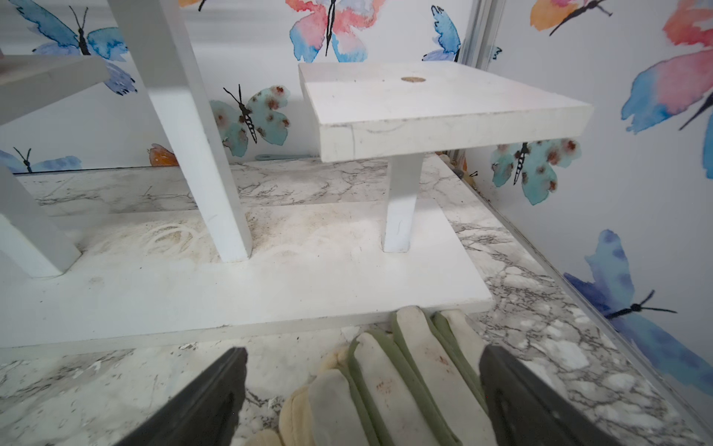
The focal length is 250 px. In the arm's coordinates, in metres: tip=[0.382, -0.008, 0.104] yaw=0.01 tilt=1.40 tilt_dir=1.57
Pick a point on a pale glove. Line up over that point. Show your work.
Pale glove: pixel (385, 385)
Spot straight below the gripper: (354, 435)
Gap right in the picture ≈ 0.019 m
Gap up in the picture ≈ 0.025 m
Picture right, in the arm's axes = (cos(yaw), sin(yaw)) = (cos(0.01), sin(0.01)) = (1.000, 0.010)
Picture up, in the arm's axes = (-sin(yaw), cos(yaw)) = (-0.010, 1.000)
Move = gap right * picture right + gap up * picture up = 0.019 * (1.000, 0.010) + 0.025 * (-0.010, 1.000) = (0.019, 0.025) m
Target = tip + move = (0.382, -0.008) + (0.019, 0.025) = (0.401, 0.017) m
Length of the move = sqrt(0.019^2 + 0.025^2) = 0.031 m
Lined up already (within 0.02 m)? 0.031 >= 0.02, so no
